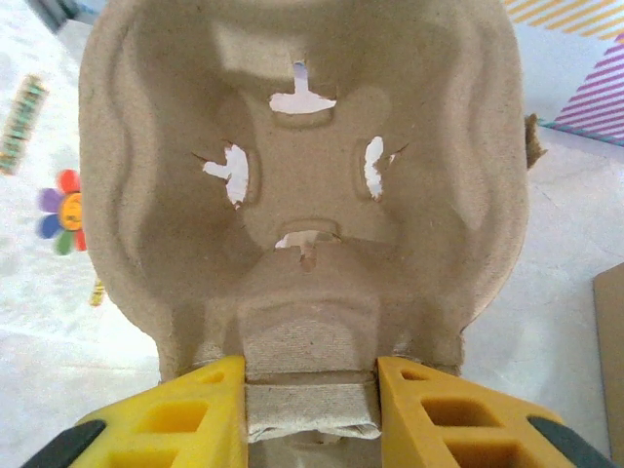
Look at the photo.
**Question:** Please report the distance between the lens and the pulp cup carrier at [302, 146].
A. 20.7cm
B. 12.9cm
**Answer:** B

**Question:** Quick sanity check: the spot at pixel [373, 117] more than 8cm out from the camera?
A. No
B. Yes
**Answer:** B

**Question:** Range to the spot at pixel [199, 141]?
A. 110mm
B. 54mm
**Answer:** A

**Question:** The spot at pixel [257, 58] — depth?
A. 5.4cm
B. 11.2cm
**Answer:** B

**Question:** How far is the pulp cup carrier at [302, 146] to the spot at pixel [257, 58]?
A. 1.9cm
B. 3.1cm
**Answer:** B

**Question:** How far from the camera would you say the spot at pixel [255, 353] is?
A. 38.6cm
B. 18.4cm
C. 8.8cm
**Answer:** C

